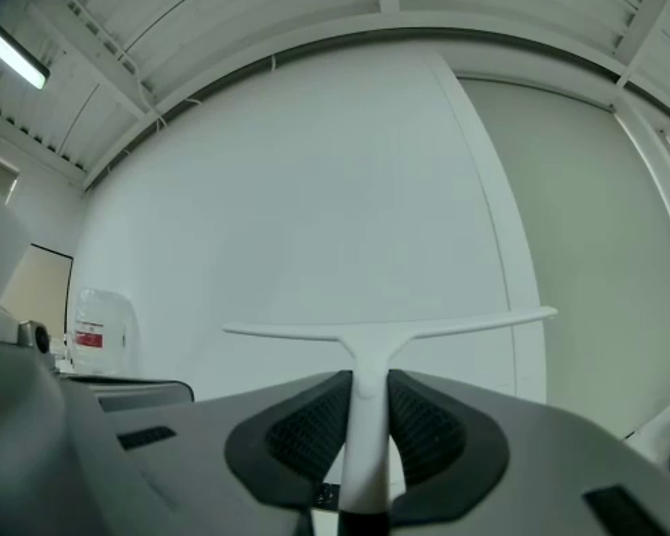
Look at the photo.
From the camera's point of view, is point x=201, y=228 or point x=411, y=231 farther away? Answer in JSON.
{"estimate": "point x=201, y=228"}

Length of the straight line joining point x=411, y=231 and point x=541, y=167? (Unit: cm) Answer in JSON.
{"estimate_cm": 78.5}

Please estimate how far point x=261, y=179 lies from point x=339, y=235. (Unit: cm) Answer in JSON.
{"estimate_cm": 40.8}

How far does point x=261, y=179 lie from the point of view of this shot? (Unit: cm) Answer in JSON.
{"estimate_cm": 73.3}

How far away from the viewer does point x=199, y=116 sit? (Unit: cm) Answer in JSON.
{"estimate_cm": 113.5}

Point x=541, y=167 is how far from the camera? (Unit: cm) Answer in JSON.
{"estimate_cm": 58.6}

I'd like the distance from the camera to point x=287, y=293. (Unit: cm) Answer in JSON.
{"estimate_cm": 57.7}

